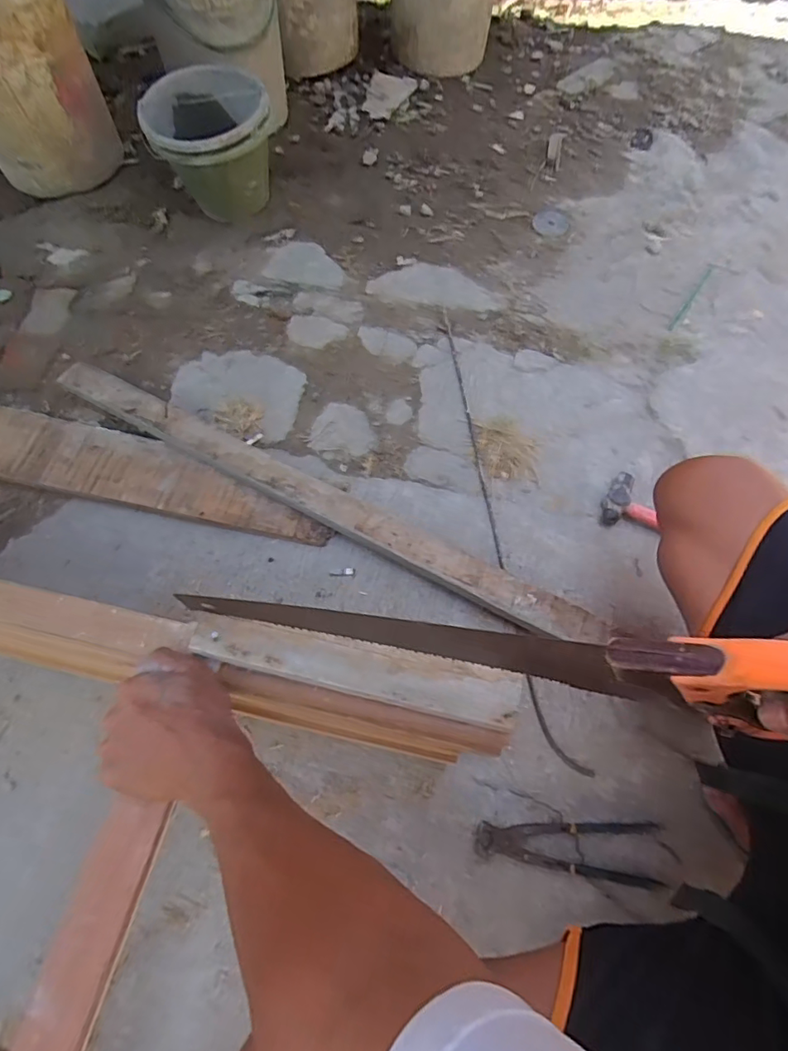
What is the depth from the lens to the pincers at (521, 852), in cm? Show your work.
Edge pixels: (475, 830), (659, 832)
Actual size parallel to the image plane ≈ 22.1 cm
Apparent size = sqrt((659 - 475)^2 + (832 - 830)^2) = 184 px
Focal length ≈ 520 px
Distance = focal length * actual size / apparent size = 520 * 22.1 / 184 = 62.5 cm
